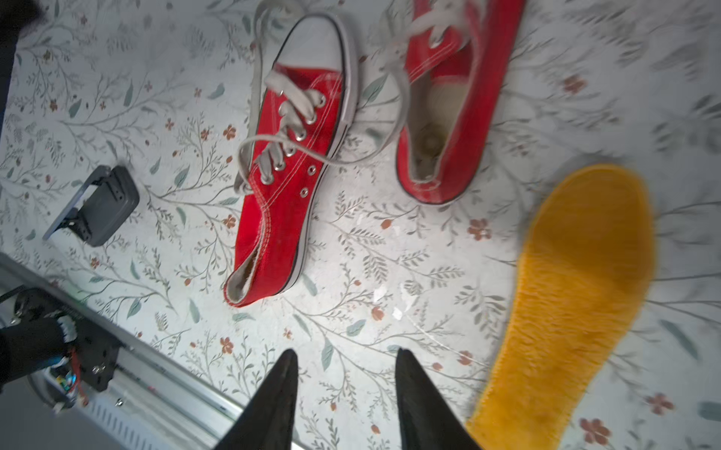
1. Would sliding the yellow fuzzy insole seen at column 587, row 260 rightward in the image start closing the horizontal gap to the shoe seen at column 462, row 42?
no
2. Sweeping across the image from its left edge, which of the shoe seen at column 462, row 42 or the yellow fuzzy insole seen at column 587, row 260 would the gripper draw level with first?
the shoe
